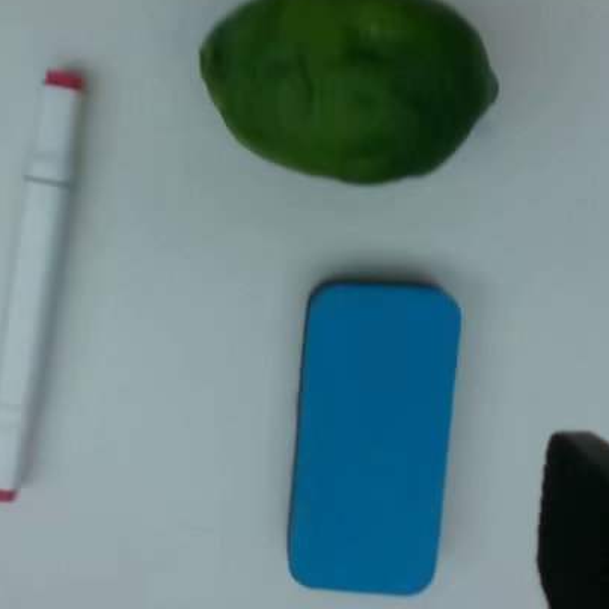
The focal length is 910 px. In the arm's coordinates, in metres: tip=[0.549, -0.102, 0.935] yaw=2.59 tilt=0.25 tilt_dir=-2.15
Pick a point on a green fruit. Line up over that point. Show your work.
Green fruit: pixel (347, 82)
Going straight down, the gripper lands at: (222, 258)
Offset right in the picture ≈ 0.034 m
Offset up in the picture ≈ 0.057 m
Picture right, in the arm's axes = (cos(yaw), sin(yaw)) = (cos(2.59), sin(2.59)) = (-0.852, 0.524)
Picture up, in the arm's axes = (-sin(yaw), cos(yaw)) = (-0.524, -0.852)
Move = offset right * picture right + offset up * picture up = 0.034 * (-0.852, 0.524) + 0.057 * (-0.524, -0.852) = (-0.059, -0.031) m
Goal = tip + move = (0.549, -0.102) + (-0.059, -0.031) = (0.490, -0.133) m
Distance to move = sqrt((-0.059)^2 + (-0.031)^2) = 0.067 m
Lined up already (within 0.02 m)? 0.067 >= 0.02, so no
